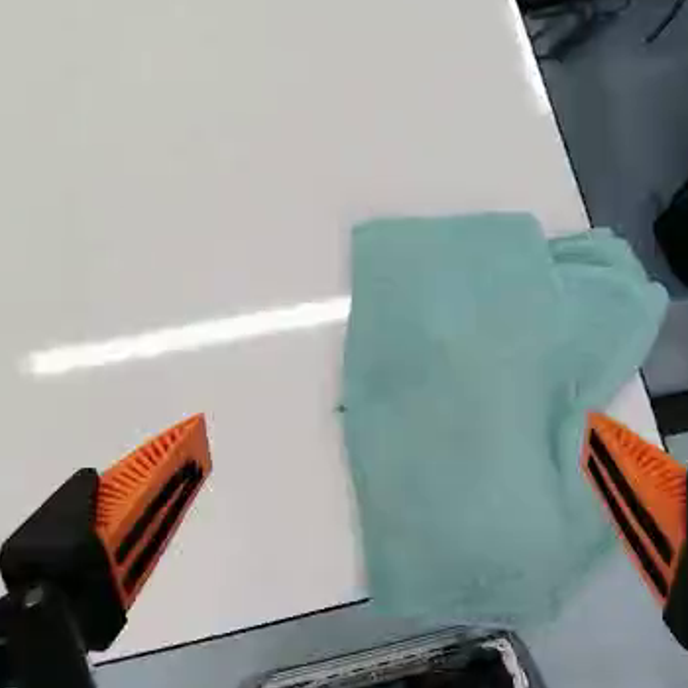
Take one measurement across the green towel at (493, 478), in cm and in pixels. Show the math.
Real size ~ 24.5 cm
Opposite edges: (483, 623), (514, 214)
Size in the image = sqrt((514 - 483)**2 + (623 - 214)**2) = 410 px
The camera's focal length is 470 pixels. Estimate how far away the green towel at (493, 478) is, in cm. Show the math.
Depth = focal length * real size / size in the image = 470 * 24.5 / 410 = 28.1 cm
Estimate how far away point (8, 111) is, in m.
0.346
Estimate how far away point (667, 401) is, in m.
1.045
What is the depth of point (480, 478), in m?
0.265
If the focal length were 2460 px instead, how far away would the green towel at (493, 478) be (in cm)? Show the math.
Depth = focal length * real size / size in the image = 2460 * 24.5 / 410 = 147.0 cm
